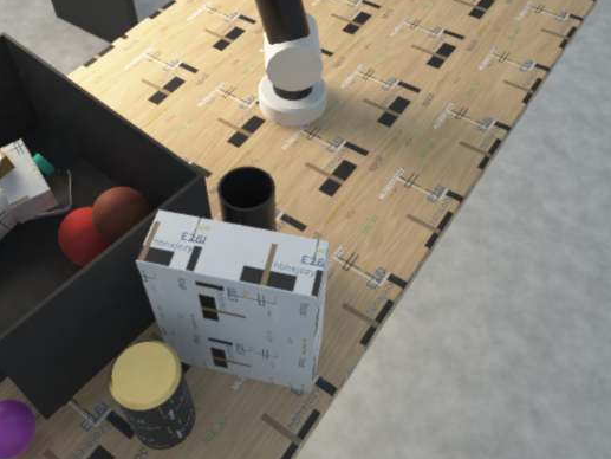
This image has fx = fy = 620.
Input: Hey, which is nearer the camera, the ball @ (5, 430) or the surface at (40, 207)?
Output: the ball @ (5, 430)
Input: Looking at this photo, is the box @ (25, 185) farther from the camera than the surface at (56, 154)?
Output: no
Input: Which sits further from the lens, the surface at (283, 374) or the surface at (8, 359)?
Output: the surface at (283, 374)
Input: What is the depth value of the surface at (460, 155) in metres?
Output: 0.886 m
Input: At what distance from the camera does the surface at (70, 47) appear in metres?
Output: 2.342 m
